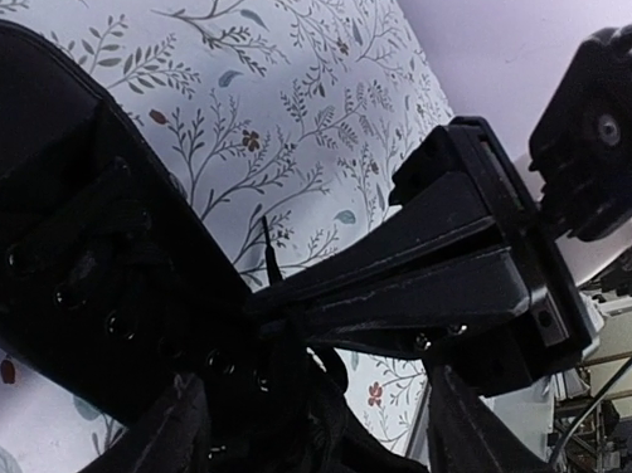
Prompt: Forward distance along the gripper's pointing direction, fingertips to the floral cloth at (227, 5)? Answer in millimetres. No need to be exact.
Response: 220

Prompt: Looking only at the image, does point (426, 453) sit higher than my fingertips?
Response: no

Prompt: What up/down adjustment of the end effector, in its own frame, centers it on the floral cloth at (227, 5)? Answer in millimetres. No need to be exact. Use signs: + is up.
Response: 76

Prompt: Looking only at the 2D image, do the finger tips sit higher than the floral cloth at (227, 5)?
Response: no

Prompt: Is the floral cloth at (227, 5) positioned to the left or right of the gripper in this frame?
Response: left

